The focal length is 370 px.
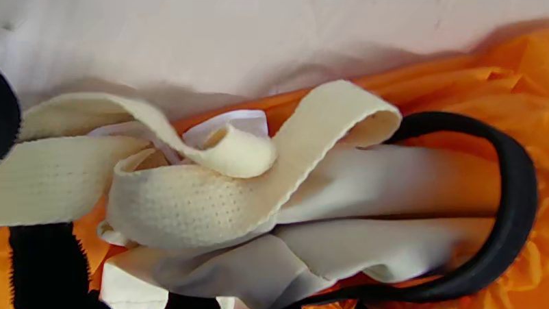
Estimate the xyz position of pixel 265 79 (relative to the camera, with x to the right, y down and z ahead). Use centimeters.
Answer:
(-0.4, -2.8, 13.9)

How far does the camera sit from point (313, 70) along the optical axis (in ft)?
0.474

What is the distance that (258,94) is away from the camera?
14.3 cm

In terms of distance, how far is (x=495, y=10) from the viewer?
0.507 ft

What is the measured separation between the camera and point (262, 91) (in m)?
0.143

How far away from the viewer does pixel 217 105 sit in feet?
0.460

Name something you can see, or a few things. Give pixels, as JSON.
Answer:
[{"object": "black elastic hem", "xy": [511, 216]}]

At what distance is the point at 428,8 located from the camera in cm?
14.1

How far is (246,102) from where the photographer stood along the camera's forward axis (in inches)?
5.70

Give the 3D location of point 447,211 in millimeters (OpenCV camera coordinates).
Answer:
(50, 16, 118)

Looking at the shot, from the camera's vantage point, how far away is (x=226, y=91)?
0.137 metres
